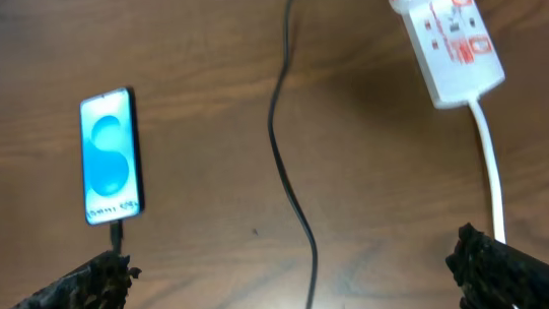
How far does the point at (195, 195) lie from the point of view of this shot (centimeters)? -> Roughly 37.4cm
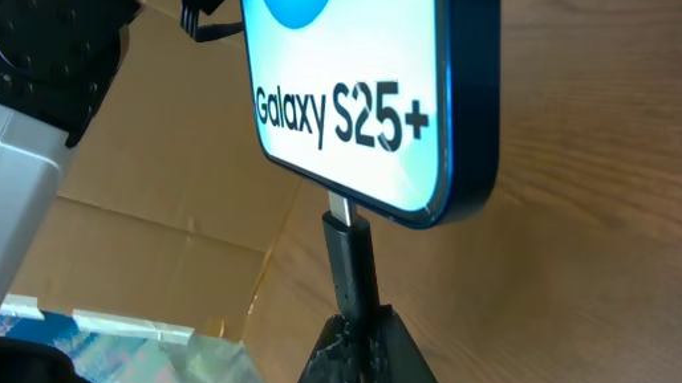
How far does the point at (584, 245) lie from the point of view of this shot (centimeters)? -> Roughly 37.0cm
